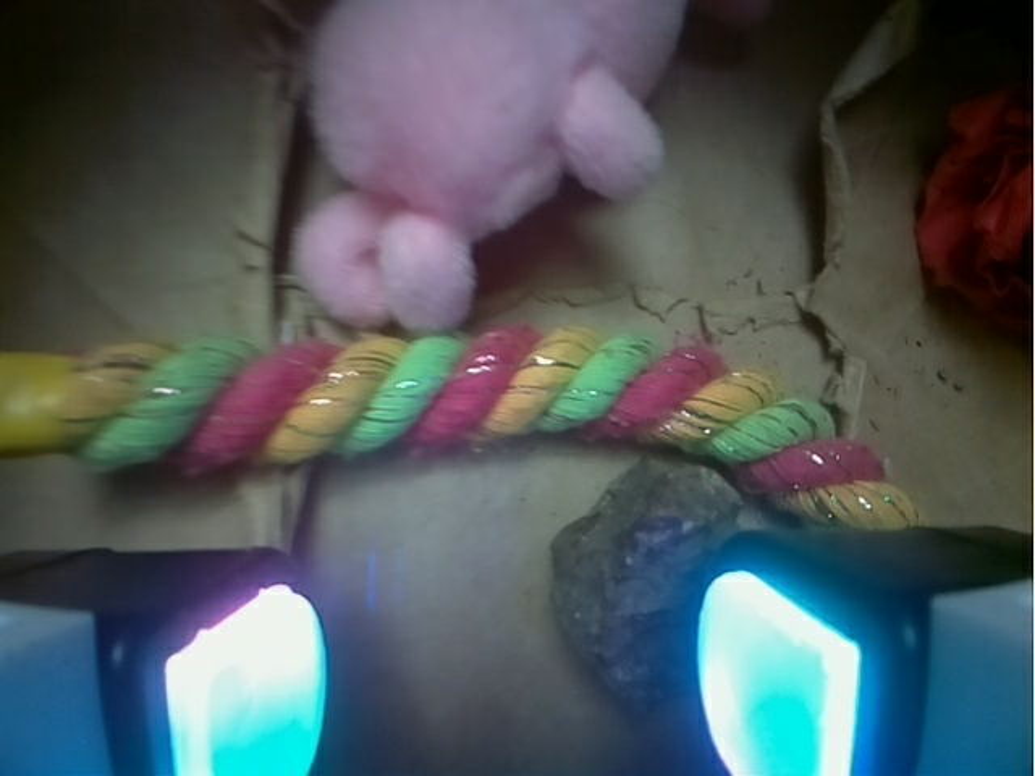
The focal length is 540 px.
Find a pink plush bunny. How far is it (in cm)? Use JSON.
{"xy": [458, 105], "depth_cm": 6.4}
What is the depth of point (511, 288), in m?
0.096
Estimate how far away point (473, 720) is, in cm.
8.8
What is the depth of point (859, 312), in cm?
10.3
